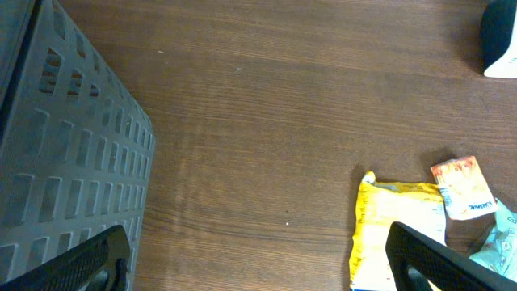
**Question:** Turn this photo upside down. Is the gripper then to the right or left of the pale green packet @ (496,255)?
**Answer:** right

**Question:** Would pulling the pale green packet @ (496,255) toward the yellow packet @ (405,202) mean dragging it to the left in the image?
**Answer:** yes

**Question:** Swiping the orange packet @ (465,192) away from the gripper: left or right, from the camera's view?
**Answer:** right

